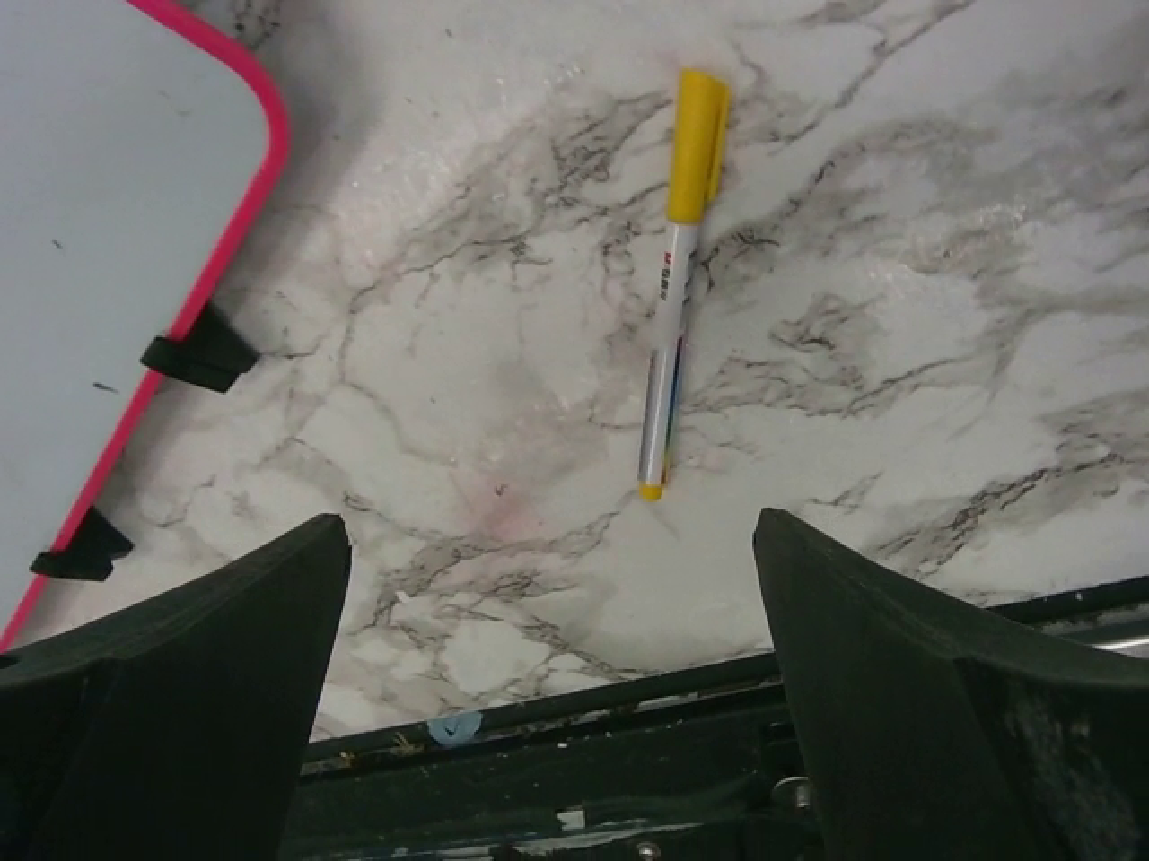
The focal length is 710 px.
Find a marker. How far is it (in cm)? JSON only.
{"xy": [674, 307], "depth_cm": 22.7}
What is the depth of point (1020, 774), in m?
0.061
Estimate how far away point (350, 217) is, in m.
0.249
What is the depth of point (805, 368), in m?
0.234
